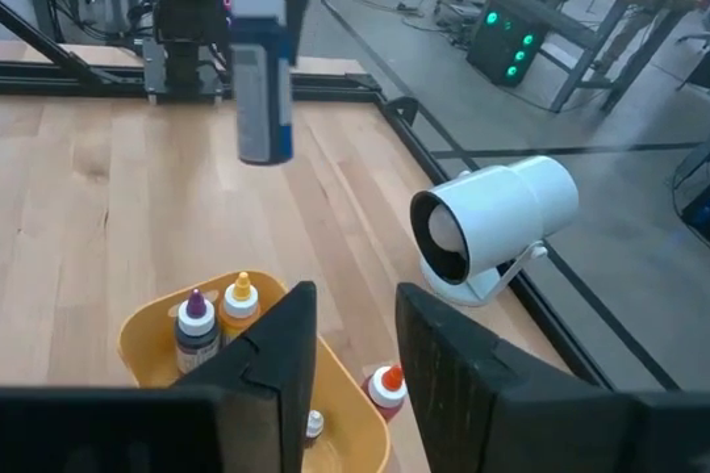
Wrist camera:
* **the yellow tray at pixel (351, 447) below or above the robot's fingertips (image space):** below
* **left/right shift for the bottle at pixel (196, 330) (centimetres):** left by 10
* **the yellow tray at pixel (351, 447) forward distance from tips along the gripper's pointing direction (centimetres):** 17
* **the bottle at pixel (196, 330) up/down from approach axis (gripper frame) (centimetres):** down by 13
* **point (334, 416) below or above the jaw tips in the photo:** below
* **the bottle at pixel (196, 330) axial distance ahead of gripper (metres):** 0.18
